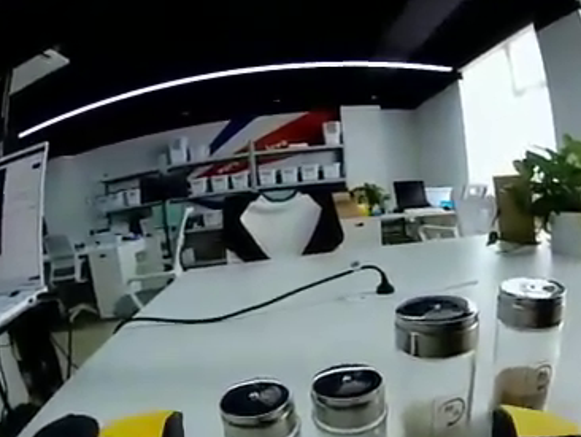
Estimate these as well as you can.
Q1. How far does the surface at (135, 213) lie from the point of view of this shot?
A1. 5166 millimetres

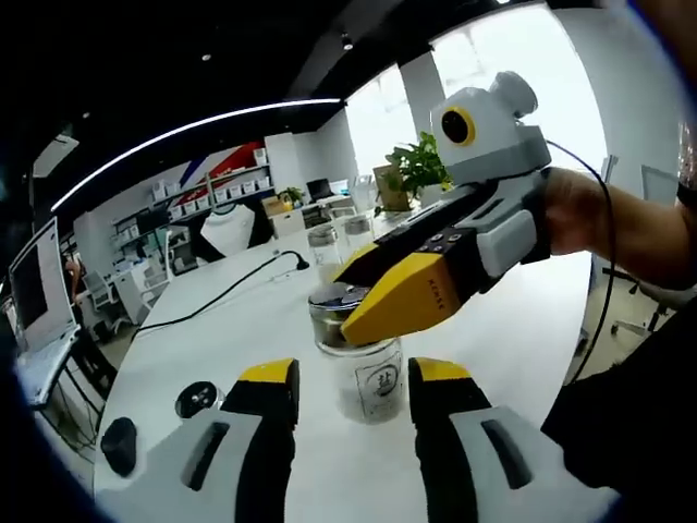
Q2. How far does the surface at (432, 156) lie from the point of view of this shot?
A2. 840 millimetres

